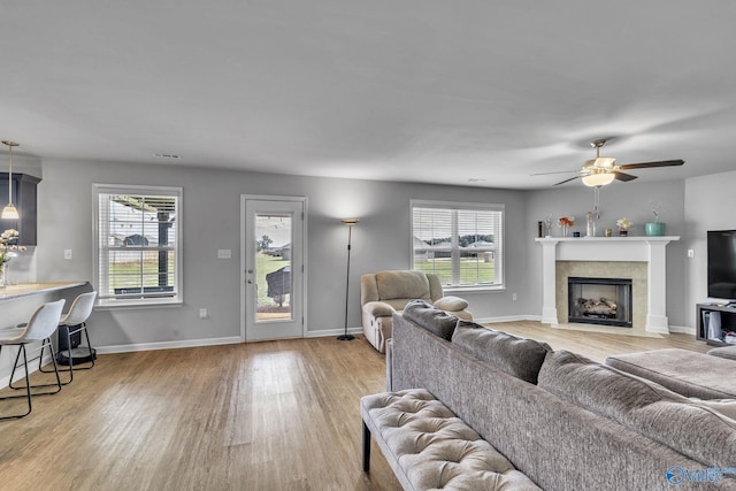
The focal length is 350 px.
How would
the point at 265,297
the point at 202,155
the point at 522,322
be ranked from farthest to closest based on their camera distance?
the point at 522,322 → the point at 265,297 → the point at 202,155

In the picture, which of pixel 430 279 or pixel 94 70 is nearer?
pixel 94 70

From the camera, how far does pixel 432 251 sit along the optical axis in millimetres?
5863

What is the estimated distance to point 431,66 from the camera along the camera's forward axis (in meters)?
2.04

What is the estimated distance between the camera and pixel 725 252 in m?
4.84

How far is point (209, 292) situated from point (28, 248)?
6.58 ft

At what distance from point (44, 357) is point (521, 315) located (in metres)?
6.89

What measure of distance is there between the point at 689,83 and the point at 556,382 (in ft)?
7.37

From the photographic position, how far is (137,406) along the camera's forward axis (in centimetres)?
290

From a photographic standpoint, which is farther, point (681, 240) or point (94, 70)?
point (681, 240)

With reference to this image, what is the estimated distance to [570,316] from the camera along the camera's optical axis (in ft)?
19.6

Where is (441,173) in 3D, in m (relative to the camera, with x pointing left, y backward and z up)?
(-1.04, -4.94, 1.03)

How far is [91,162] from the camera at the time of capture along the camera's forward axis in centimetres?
425

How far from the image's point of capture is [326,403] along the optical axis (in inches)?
117

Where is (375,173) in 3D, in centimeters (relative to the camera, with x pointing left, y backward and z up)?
(-11, -491, 103)

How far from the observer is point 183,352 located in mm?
4371

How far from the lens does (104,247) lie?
14.2 feet

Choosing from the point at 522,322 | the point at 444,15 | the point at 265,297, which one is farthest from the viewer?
the point at 522,322

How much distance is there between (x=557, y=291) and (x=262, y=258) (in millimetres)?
4992

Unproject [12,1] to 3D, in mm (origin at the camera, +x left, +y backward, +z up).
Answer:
(1533, -1491, 1050)

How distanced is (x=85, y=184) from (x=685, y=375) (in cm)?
600

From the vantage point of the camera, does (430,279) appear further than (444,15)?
Yes

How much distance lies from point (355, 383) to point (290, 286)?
2039mm
